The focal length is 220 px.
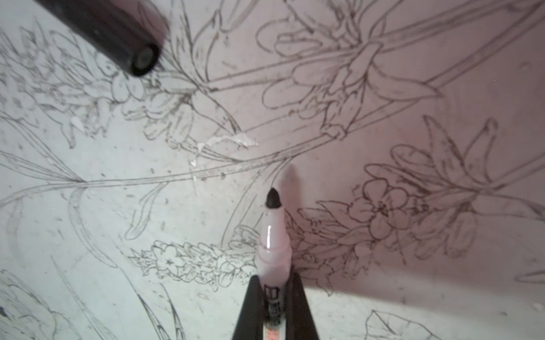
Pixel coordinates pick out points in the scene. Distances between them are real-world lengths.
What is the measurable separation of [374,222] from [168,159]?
0.266 feet

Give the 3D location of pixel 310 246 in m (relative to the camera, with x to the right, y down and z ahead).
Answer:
(0.015, 0.029, 0.091)

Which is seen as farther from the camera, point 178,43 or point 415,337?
point 415,337

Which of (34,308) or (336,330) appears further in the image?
(34,308)

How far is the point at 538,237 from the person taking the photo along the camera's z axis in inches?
2.73

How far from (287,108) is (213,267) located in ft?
0.264

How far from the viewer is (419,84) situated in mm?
60

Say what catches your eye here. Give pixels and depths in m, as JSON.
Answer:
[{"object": "table", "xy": [63, 207], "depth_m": 0.118}]

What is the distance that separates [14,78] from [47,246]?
9.6 cm

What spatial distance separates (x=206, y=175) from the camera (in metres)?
0.089

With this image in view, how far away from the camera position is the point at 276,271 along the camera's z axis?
0.080 metres

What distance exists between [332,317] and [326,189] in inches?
2.43

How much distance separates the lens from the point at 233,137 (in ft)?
0.259

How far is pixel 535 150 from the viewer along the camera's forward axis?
0.060 metres

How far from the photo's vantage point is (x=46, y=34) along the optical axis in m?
0.080

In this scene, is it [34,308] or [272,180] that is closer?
[272,180]

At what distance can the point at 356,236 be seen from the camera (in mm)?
84

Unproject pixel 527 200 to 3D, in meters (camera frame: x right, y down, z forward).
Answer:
(0.074, 0.008, 0.066)
